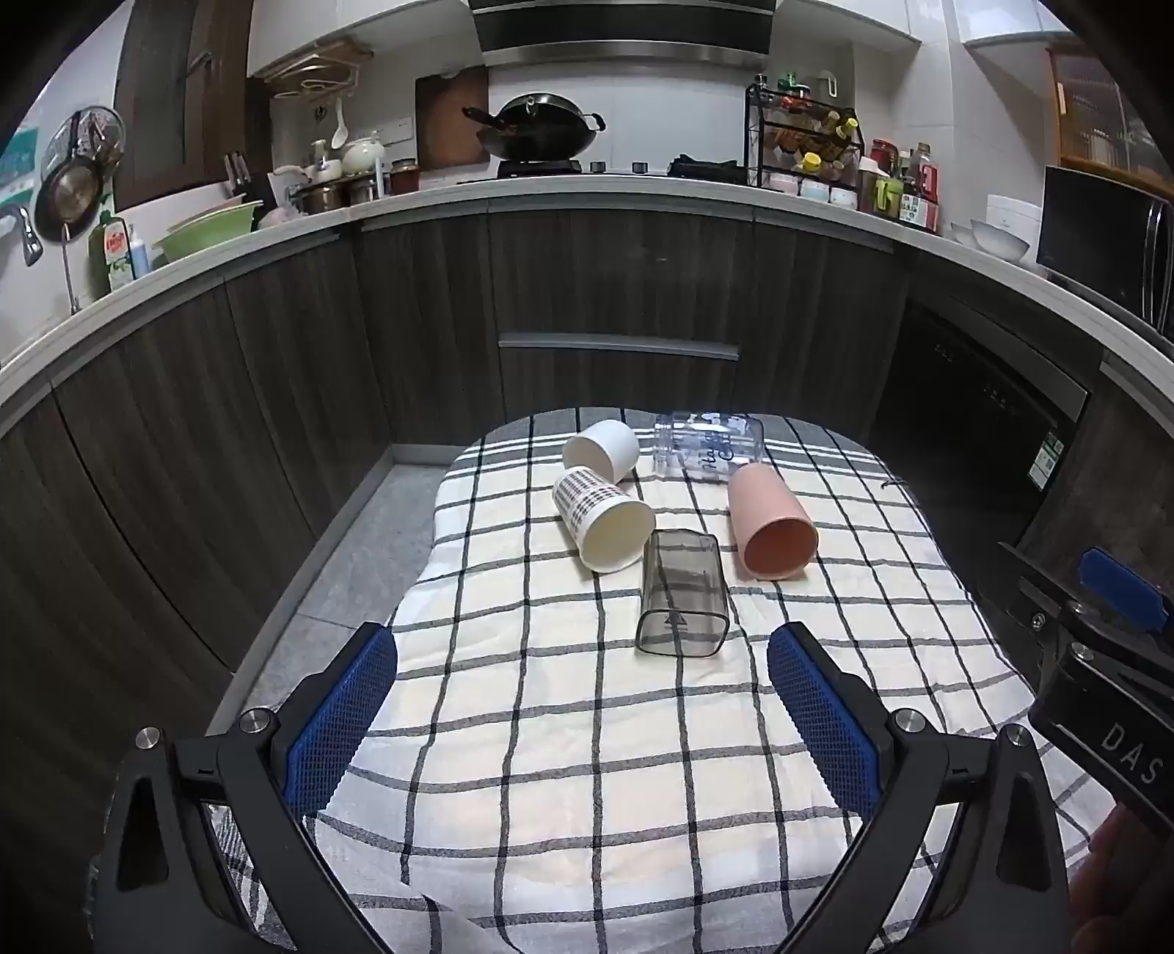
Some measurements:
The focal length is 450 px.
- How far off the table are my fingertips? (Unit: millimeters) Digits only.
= 196
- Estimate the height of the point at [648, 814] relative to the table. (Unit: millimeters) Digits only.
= 0
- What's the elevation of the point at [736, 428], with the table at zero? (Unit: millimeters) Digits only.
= 68
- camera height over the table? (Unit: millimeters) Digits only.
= 305
